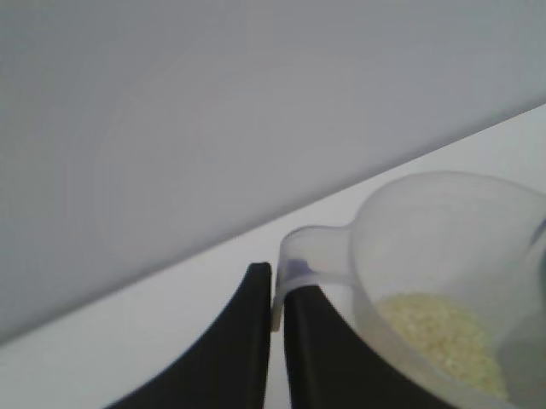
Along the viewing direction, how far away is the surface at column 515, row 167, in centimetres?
44.9
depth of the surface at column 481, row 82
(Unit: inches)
17.9
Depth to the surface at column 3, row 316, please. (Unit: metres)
0.308
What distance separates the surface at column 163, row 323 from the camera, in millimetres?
327
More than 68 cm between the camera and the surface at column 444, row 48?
No
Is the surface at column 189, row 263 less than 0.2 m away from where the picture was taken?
No
